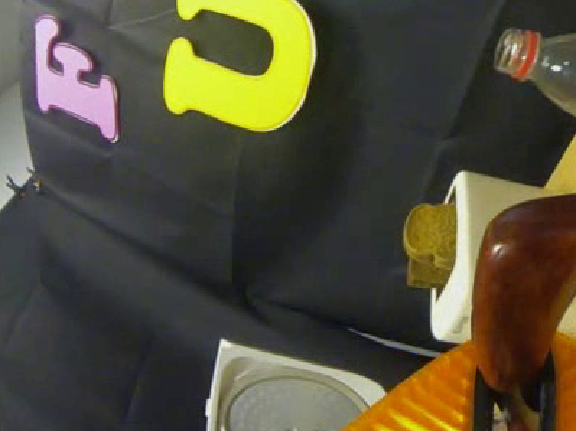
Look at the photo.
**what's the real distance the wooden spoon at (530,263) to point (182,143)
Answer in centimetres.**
103.2

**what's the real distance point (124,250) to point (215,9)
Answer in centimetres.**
93.4

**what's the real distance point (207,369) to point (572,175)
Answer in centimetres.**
107.9

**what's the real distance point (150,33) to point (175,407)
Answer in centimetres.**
99.8

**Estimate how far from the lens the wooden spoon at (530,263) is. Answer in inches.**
3.3

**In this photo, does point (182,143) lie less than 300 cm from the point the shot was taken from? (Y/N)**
Y

